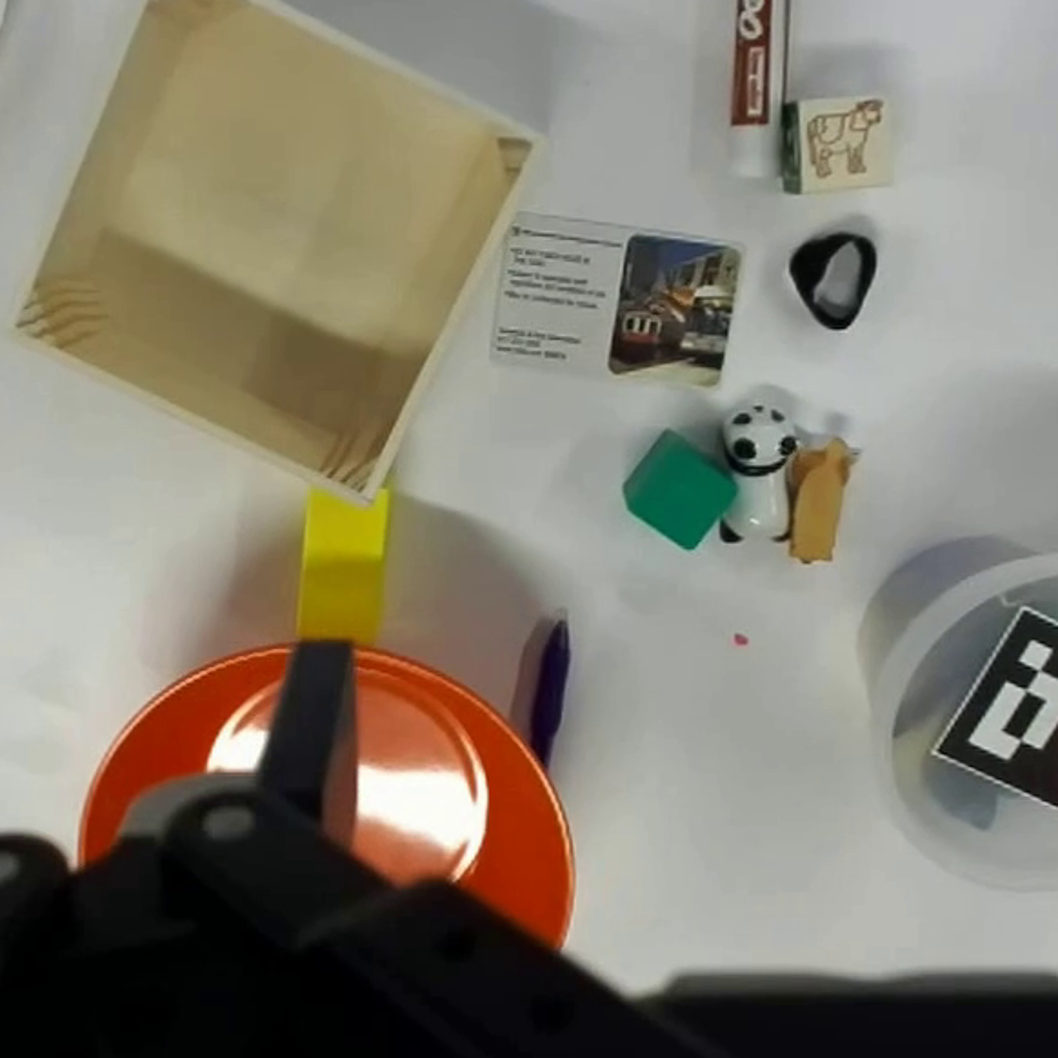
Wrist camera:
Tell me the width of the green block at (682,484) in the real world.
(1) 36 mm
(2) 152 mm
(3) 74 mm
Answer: (1) 36 mm
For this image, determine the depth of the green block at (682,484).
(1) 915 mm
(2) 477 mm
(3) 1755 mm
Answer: (2) 477 mm
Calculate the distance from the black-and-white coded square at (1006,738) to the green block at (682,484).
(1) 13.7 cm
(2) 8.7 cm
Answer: (1) 13.7 cm
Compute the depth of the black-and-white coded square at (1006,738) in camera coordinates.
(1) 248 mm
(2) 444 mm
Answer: (2) 444 mm
